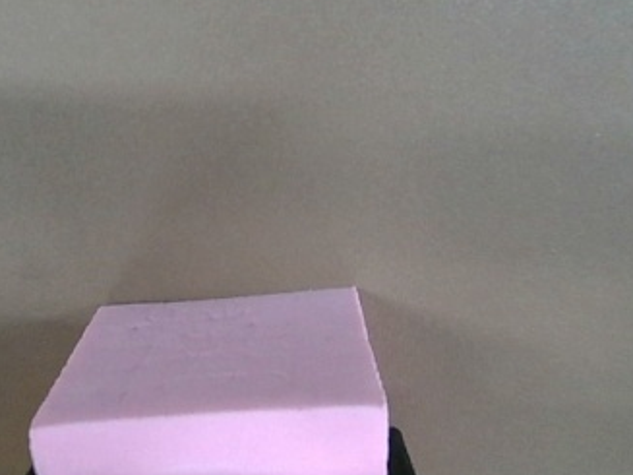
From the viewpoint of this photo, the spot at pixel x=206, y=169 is 17cm away.
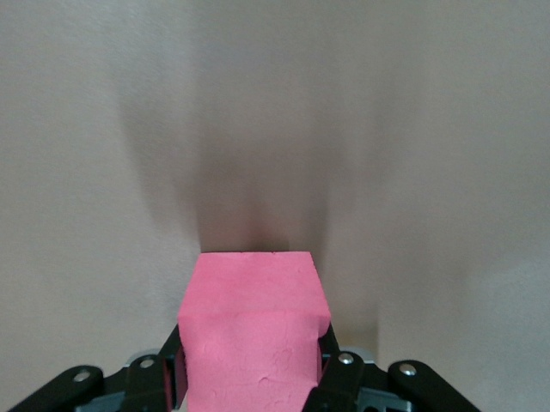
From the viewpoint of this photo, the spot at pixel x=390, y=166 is 18cm away.
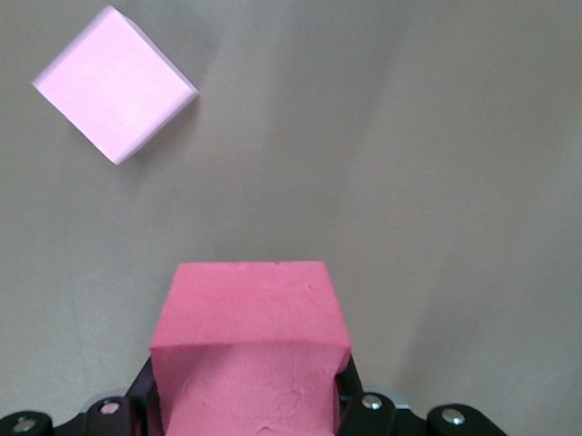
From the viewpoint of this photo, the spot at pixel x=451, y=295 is 37cm away.
